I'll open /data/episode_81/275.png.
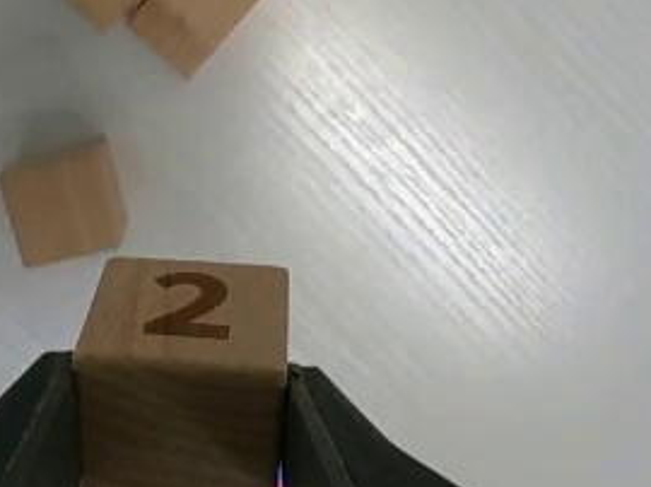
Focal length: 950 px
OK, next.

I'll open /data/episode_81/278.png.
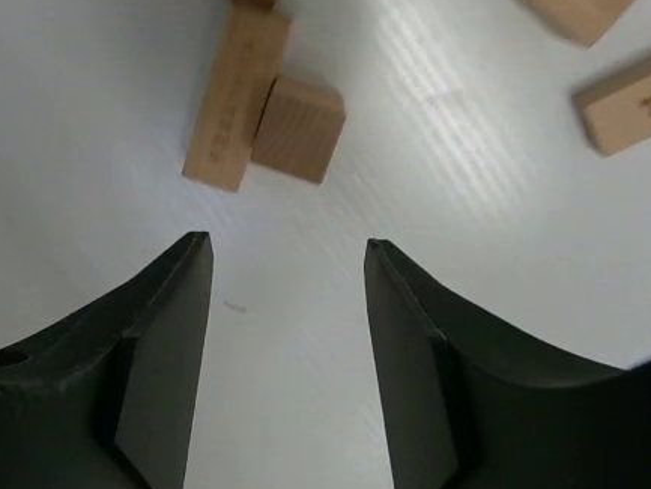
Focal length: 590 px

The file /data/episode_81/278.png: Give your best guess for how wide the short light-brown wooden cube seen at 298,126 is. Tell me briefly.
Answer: Edge to edge, the short light-brown wooden cube seen at 298,126 spans 29 mm.
